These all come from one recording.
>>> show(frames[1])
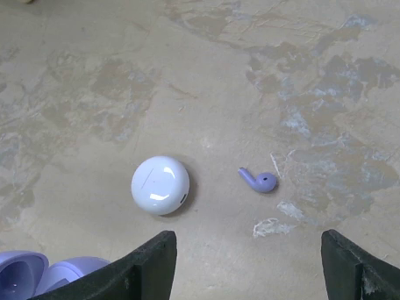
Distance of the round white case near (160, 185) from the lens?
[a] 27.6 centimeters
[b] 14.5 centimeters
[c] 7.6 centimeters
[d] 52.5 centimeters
a
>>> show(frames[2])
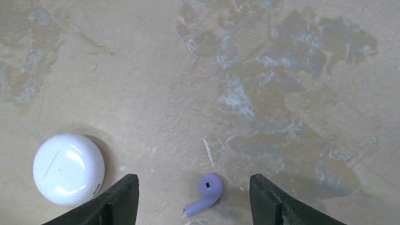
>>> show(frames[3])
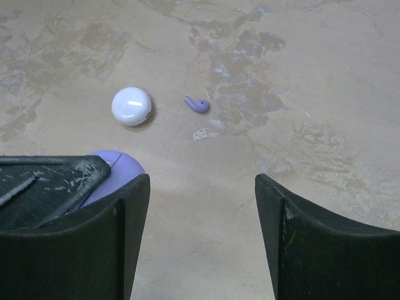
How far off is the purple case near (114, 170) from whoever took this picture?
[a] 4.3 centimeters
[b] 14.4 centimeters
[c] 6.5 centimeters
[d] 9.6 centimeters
b
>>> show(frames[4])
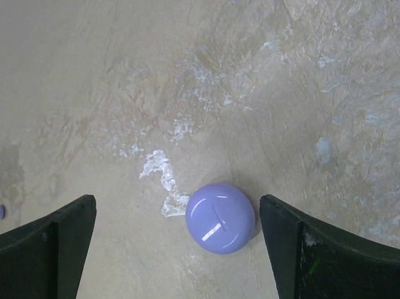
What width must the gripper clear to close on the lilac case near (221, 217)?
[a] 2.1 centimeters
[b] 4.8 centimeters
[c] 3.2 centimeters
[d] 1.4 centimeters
b
